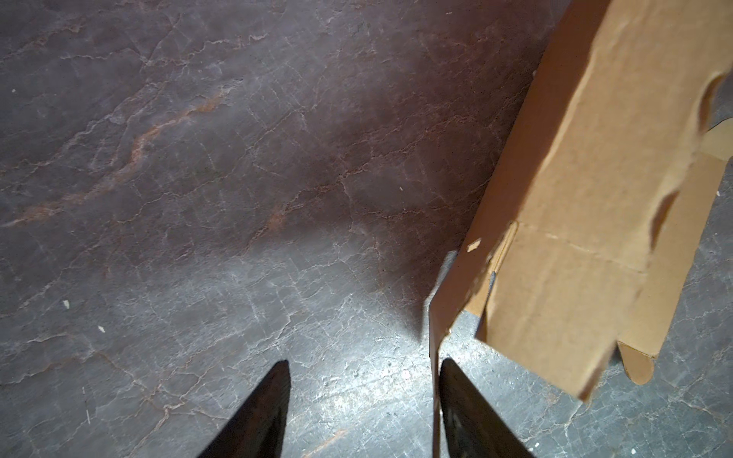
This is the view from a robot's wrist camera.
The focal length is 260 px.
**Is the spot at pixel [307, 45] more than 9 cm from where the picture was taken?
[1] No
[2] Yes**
[2]

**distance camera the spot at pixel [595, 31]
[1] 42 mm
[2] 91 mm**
[2]

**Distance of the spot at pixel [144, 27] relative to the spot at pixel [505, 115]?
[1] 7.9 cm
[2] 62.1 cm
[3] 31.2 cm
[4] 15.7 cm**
[3]

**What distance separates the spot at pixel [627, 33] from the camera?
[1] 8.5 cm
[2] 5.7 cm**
[1]

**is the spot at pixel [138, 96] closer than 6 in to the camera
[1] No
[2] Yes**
[1]

